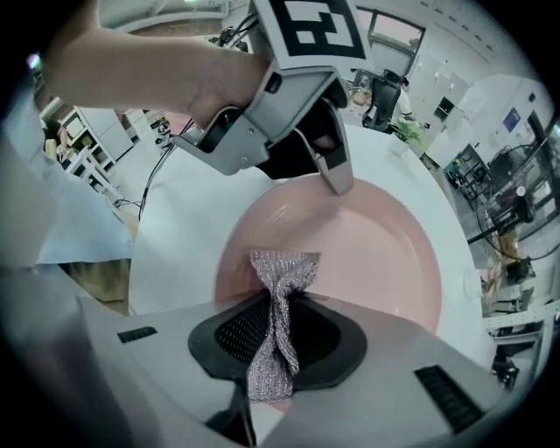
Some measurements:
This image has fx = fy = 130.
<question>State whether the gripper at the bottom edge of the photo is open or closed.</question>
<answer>The gripper is closed on an item held between its fingers.</answer>
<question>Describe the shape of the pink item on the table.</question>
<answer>The pink item is round.</answer>
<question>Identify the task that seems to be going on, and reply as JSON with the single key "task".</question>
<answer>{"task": "wiping or scrubbing a dish with a gripper-held cloth or scrubber"}</answer>
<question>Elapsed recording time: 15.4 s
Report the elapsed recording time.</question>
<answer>The elapsed recording time is 15.4 s.</answer>
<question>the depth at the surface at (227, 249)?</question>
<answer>100 mm</answer>
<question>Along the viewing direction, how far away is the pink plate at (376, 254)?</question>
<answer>139 mm</answer>
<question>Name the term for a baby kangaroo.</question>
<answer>A joey</answer>
